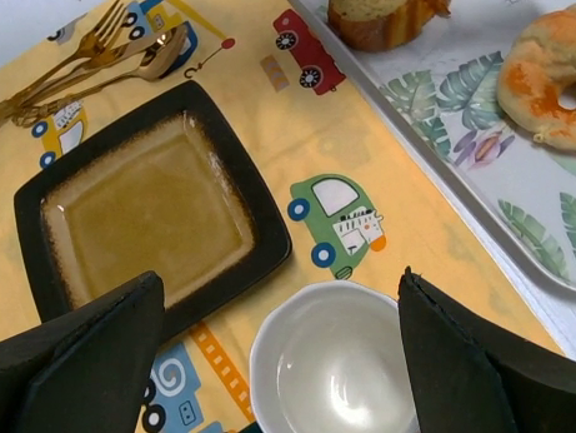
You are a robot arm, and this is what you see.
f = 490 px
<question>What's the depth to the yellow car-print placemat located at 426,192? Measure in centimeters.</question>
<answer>~35.6 centimeters</answer>
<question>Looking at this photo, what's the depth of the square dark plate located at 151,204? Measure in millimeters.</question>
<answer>~408 millimeters</answer>
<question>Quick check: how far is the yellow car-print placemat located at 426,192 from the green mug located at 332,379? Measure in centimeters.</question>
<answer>~17.0 centimeters</answer>
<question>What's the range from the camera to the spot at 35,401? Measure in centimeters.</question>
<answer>~7.5 centimeters</answer>
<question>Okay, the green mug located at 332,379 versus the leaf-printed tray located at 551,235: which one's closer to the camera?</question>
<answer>the green mug</answer>
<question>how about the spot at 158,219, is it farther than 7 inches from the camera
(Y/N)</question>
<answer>Y</answer>
